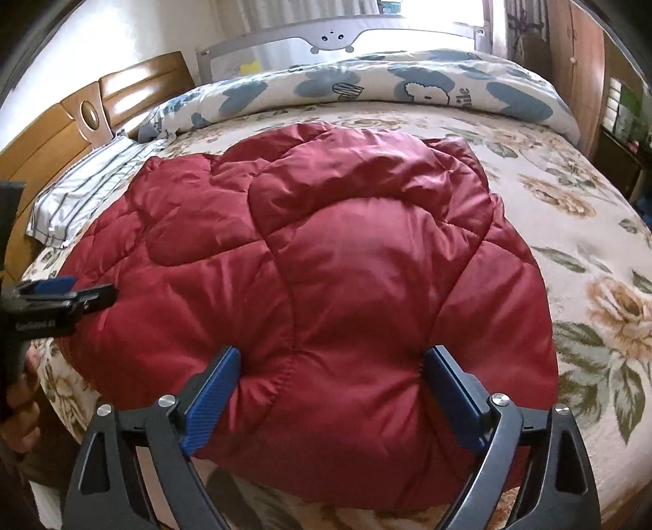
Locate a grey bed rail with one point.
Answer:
(334, 36)

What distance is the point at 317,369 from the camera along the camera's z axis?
3.86 inches

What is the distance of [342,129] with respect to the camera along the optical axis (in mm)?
208

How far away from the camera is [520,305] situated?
99mm

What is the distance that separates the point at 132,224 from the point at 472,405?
0.885ft

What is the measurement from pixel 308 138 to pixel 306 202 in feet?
0.351

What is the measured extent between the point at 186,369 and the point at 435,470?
122 mm

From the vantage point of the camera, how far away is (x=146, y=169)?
0.259 metres

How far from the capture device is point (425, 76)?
567mm

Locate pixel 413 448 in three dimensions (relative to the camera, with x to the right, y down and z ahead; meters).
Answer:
(0.033, 0.067, 0.079)

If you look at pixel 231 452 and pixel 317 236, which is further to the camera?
pixel 317 236

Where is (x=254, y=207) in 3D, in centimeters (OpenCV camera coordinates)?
(-4.8, -4.5, 14.8)

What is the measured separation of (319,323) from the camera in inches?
4.17

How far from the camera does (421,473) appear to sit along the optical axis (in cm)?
7.5

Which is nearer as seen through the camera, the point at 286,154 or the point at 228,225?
the point at 228,225

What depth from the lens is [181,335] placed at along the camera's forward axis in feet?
0.365

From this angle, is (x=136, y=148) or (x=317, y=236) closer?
(x=317, y=236)

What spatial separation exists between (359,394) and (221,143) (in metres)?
0.711
